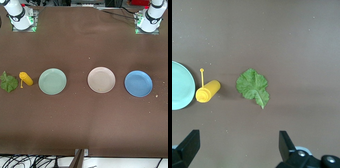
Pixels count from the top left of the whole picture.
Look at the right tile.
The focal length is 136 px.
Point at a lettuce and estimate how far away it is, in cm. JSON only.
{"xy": [253, 87], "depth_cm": 54.3}
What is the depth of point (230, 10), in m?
0.50
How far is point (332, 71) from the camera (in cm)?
53.7
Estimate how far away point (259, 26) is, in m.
0.51
